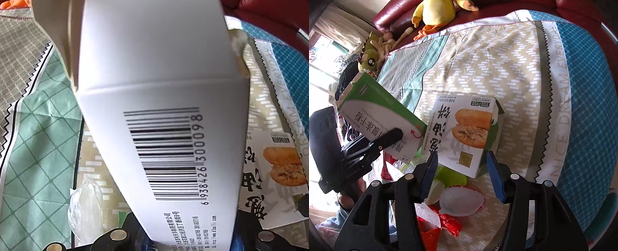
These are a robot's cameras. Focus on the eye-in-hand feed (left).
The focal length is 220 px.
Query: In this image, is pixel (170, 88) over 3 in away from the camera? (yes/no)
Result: no
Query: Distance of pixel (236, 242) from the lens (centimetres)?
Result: 7.4 cm
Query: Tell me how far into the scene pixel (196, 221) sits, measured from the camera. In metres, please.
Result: 0.069 m
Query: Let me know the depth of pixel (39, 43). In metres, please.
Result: 0.298 m
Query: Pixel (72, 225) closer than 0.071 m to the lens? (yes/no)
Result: no
